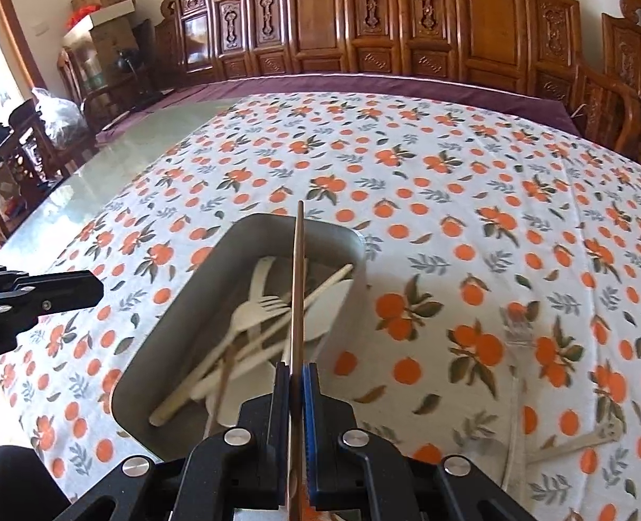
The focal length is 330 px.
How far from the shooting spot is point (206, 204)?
16.19 inches

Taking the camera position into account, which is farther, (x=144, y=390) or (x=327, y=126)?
(x=327, y=126)

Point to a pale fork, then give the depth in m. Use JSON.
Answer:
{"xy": [517, 360], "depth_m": 0.211}

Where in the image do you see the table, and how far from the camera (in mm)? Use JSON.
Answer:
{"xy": [482, 191], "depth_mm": 357}

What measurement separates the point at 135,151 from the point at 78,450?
0.657 m

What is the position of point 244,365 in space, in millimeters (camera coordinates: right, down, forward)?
(-55, 75, 221)

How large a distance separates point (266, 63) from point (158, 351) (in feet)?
4.896

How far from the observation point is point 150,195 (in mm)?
465

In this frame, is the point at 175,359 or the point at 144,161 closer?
the point at 175,359

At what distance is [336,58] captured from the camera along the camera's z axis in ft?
3.860

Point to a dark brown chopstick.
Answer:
[296,276]

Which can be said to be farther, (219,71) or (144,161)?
(219,71)

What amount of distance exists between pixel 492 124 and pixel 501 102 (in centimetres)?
52.1

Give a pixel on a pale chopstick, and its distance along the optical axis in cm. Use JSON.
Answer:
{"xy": [265, 335], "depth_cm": 23.5}

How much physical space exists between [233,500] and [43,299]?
0.456ft

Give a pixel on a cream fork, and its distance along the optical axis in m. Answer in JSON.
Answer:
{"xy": [255, 307], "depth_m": 0.243}

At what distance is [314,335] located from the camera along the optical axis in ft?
0.788

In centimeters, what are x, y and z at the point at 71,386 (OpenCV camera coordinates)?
(-25.2, 12.2, 24.0)

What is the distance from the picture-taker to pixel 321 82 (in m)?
1.099

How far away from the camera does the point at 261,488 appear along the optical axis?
59 millimetres

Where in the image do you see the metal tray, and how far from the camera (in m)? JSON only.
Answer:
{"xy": [171, 328], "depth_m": 0.226}

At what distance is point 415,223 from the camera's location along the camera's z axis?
328 mm

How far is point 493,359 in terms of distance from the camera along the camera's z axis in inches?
8.52
